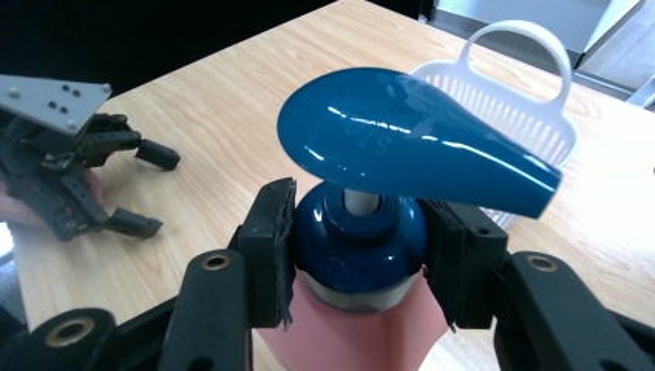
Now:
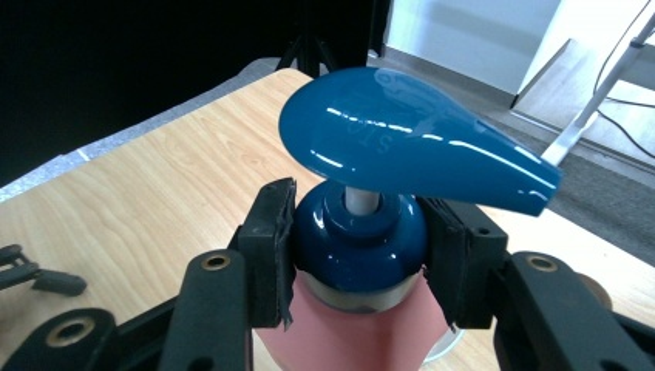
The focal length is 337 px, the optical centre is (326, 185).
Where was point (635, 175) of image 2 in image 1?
out of view
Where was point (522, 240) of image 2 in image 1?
[611, 134]
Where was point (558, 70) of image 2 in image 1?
[632, 28]
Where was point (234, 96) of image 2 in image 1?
[299, 21]
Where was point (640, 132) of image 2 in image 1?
out of view
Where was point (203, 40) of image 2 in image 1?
[255, 0]
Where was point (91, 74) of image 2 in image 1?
[155, 31]
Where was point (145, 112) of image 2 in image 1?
hidden
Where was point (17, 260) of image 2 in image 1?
[123, 130]
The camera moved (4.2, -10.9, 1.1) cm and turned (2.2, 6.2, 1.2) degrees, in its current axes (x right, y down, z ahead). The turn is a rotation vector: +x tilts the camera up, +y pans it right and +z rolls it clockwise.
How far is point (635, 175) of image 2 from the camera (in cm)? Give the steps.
Same point in image 1: out of view, so can't triangulate
Estimated depth ≈ 130.5 cm
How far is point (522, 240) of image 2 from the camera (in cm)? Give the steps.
Same point in image 1: (611, 134)
Lens distortion: small
With the camera's turn undone = (611, 134) rotated by (-2.2, -6.2, -1.2) degrees = (551, 146)
Parallax in y = 146 − 240 = -94 px
Pixels from centre = 146 − 185 = -39 px
Depth = (focal length × move down − pixels from centre × move ahead) / parallax = (337 × (-10.9) − (-39) × 1.1) / (-94) = (-3673.3 − (-42.9)) / (-94) = -3630.4 / (-94) = 38.6 cm
